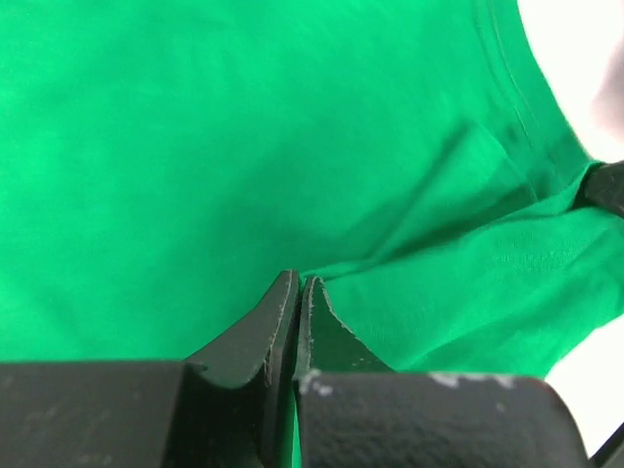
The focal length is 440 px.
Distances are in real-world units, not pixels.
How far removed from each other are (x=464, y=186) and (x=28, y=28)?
18.7cm

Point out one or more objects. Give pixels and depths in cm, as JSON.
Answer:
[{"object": "green cloth", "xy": [184, 129], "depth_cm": 17.5}]

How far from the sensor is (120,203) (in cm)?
17.1

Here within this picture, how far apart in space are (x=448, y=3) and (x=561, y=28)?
65 millimetres

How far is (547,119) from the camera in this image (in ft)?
0.72

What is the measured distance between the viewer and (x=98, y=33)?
0.532 ft

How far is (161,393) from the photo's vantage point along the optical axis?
0.107ft

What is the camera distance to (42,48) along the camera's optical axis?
0.16 meters

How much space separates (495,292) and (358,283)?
0.07 m

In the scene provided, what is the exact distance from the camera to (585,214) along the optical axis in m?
0.19

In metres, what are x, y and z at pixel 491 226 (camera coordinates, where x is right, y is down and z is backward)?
(0.079, -0.003, -0.194)

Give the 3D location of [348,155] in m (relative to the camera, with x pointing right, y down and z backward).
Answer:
(0.016, -0.034, -0.194)

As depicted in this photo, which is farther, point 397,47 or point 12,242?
point 397,47

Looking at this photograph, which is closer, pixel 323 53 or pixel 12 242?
pixel 12 242

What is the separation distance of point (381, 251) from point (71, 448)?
178 millimetres

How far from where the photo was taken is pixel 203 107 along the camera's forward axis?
0.18 meters

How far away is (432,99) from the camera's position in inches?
7.95
